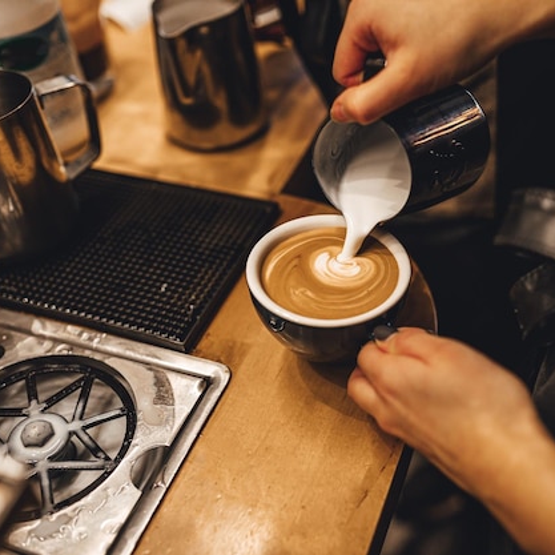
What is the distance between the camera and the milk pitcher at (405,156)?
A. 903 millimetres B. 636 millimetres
B

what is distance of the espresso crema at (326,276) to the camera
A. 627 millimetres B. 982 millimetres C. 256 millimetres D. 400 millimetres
A

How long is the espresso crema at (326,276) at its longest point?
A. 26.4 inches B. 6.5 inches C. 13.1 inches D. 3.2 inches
D

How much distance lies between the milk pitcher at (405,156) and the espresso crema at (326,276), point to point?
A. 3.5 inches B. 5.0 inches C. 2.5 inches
A

